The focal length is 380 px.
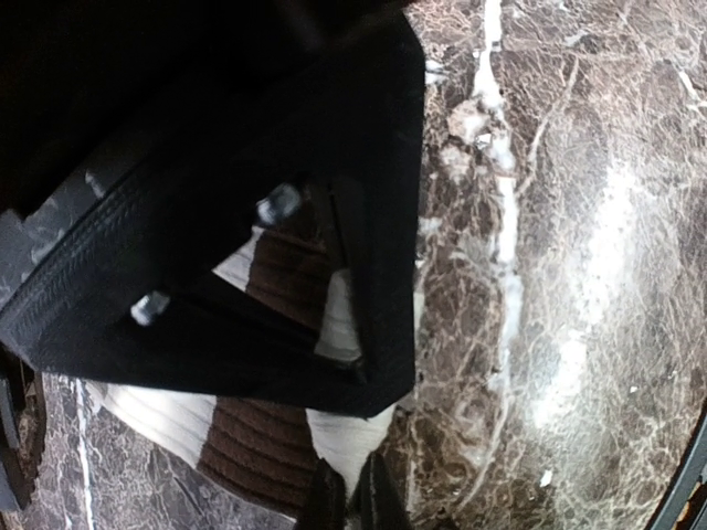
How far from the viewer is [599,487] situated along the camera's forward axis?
7.7 centimetres

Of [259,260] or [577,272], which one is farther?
[259,260]

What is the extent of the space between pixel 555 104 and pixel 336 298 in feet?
0.285

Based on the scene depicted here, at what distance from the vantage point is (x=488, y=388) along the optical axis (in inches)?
3.61

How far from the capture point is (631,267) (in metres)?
0.083

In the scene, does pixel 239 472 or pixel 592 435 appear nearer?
pixel 592 435

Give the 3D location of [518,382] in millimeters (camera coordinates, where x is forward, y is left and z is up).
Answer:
(89, -46, -30)

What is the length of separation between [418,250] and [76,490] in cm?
19.9

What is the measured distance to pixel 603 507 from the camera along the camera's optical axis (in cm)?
7.5

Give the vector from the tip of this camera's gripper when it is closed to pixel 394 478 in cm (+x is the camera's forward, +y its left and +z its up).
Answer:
(0.5, -1.2, -0.8)

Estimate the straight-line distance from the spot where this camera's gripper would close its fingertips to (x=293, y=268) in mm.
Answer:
56

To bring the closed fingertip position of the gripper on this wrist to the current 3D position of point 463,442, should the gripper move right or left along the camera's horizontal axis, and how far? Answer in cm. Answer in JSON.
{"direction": "right", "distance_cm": 3.0}

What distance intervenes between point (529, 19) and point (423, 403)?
5.01 inches

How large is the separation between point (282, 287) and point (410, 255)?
54 millimetres

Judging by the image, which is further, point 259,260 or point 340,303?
point 259,260

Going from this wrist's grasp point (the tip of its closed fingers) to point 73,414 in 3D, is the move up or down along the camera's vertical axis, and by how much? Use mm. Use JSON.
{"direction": "down", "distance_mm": 19}

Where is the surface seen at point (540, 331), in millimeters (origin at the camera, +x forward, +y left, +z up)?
(89, -51, -17)

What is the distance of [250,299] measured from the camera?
3.16 inches

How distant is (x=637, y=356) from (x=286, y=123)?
10.3 centimetres

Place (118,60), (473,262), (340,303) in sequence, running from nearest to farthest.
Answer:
(118,60) → (340,303) → (473,262)

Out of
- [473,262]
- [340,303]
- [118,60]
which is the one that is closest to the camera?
[118,60]

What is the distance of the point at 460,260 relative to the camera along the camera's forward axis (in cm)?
9.8

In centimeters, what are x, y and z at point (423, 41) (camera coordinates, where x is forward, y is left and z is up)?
(10.9, -2.6, 7.5)

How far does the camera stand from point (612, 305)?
8.4cm

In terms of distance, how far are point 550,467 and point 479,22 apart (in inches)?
5.46

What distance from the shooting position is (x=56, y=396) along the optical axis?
0.475ft

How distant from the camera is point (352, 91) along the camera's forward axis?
39 mm
